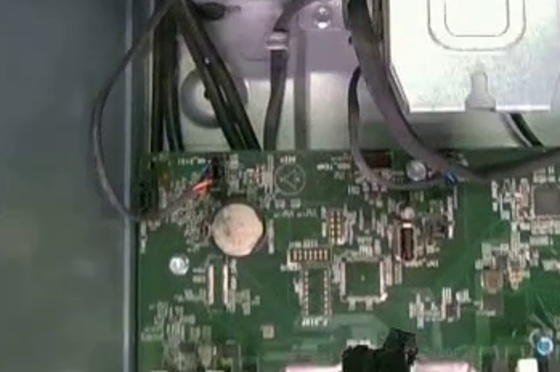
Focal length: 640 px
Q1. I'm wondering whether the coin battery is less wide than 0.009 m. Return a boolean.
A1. False

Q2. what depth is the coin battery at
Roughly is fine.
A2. Approx. 0.25 m.

